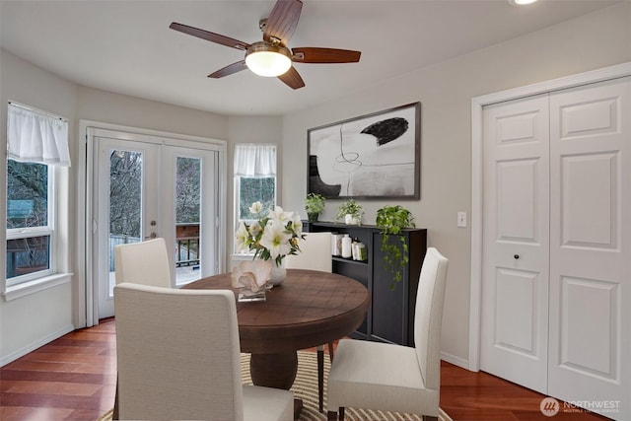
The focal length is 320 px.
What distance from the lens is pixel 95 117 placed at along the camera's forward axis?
3.36 meters

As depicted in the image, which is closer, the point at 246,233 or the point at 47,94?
the point at 246,233

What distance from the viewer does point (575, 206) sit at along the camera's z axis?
2.06m

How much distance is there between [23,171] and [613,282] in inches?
177

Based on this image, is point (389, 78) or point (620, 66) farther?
point (389, 78)

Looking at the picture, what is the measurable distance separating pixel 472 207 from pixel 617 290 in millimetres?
961

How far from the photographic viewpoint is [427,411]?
1.36 m

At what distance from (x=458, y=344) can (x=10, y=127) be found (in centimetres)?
403

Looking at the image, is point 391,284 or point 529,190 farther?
point 391,284

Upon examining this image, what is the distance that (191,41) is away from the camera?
232cm

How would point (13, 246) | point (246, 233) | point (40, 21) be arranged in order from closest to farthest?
point (246, 233) < point (40, 21) < point (13, 246)

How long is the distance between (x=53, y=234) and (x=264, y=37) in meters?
2.91

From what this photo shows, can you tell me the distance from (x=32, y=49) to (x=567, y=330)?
4400 mm

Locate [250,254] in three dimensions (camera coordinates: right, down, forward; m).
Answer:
(-0.86, 0.59, 4.24)

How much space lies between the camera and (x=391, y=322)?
108 inches

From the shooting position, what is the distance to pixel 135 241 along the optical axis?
365cm

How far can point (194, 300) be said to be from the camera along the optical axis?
0.91 m

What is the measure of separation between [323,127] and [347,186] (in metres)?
0.79

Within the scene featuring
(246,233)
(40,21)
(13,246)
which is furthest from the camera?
(13,246)

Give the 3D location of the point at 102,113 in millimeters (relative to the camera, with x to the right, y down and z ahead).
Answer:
(-2294, -1038, 3400)

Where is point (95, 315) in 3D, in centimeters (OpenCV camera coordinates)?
(-234, 112, 336)

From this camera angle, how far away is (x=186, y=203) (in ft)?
13.3

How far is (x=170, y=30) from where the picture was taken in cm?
218
